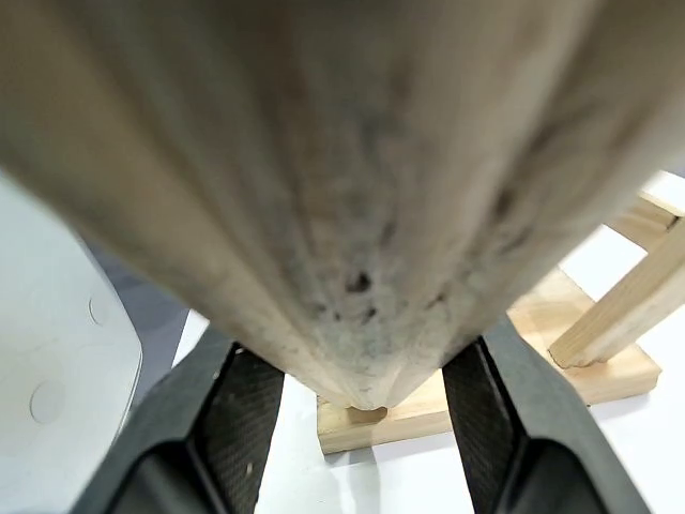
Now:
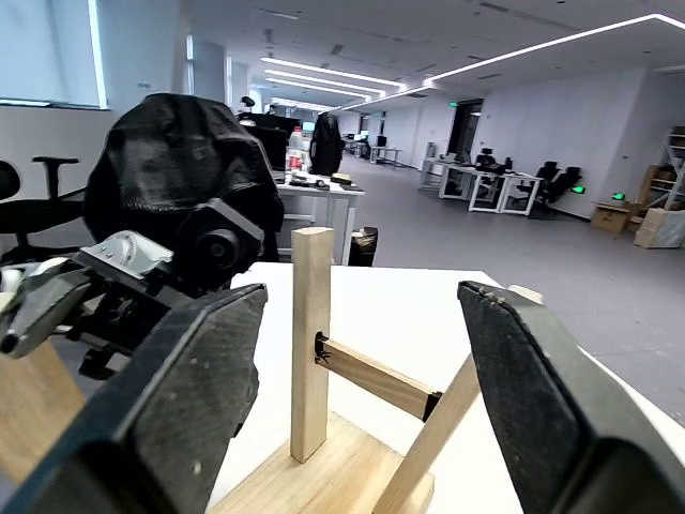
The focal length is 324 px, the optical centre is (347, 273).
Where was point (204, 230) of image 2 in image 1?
moved
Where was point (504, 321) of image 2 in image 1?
on the gripper
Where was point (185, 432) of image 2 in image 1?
on the gripper
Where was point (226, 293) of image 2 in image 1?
on the gripper
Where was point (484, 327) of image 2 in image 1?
on the gripper
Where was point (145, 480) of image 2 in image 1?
on the gripper
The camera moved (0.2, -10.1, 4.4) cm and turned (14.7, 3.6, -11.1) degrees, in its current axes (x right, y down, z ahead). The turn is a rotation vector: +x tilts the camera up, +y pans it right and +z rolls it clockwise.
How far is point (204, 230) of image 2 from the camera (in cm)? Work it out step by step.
Same point in image 1: it moved, so can't triangulate
Depth ≈ 19.8 cm
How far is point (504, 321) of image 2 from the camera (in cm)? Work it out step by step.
Same point in image 1: it moves with the camera, so can't triangulate
Depth ≈ 7.1 cm
